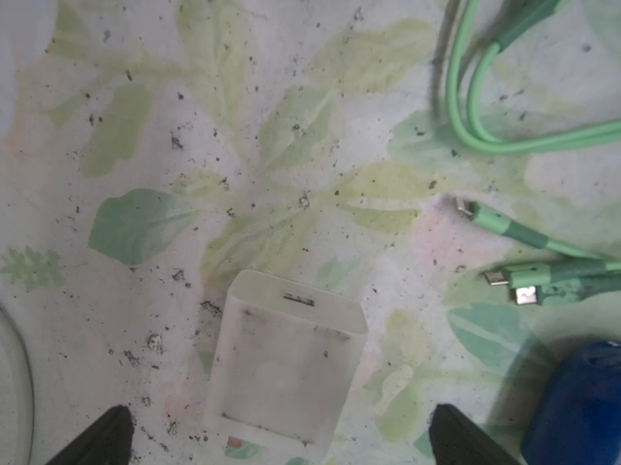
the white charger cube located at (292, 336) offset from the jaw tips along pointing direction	2.4 cm
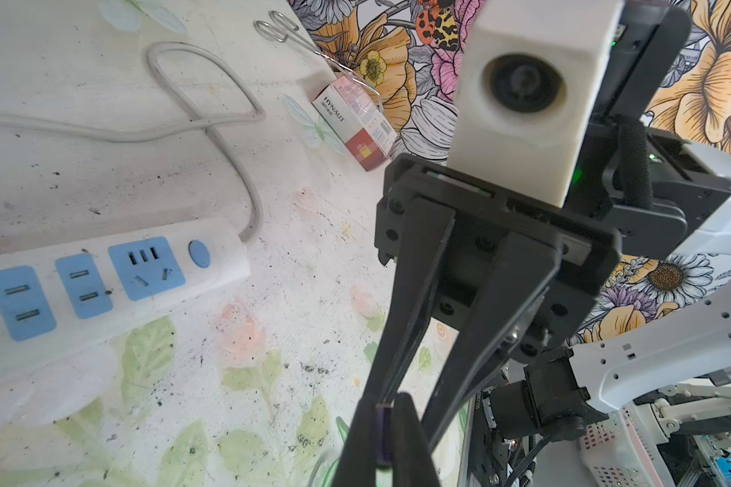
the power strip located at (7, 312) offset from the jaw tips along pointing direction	6.1 cm
